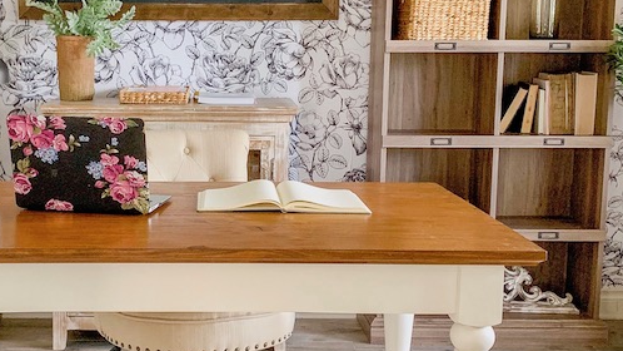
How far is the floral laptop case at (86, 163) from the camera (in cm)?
211.3
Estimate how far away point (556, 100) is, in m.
3.650
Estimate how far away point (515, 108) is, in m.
3.664
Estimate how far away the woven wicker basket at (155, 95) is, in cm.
350.2
